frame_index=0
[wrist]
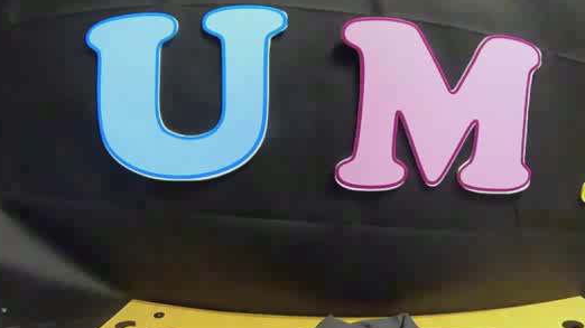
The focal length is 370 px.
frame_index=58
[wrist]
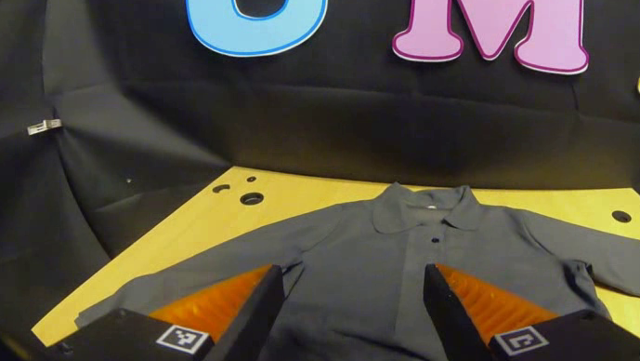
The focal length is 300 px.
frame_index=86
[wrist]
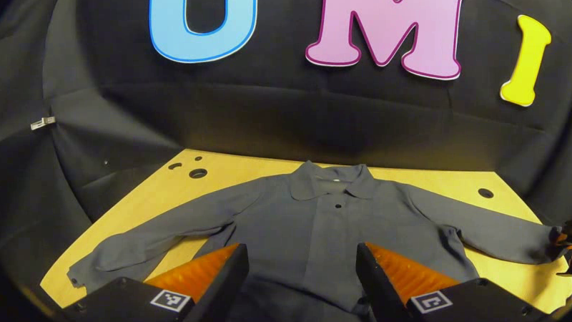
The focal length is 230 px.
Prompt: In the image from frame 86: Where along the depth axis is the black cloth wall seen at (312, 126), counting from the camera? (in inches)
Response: approx. 22.4 in

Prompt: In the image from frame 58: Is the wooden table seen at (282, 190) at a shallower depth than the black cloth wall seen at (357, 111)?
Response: no

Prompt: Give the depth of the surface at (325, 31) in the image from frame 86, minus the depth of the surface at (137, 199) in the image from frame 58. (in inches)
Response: -13.4 in

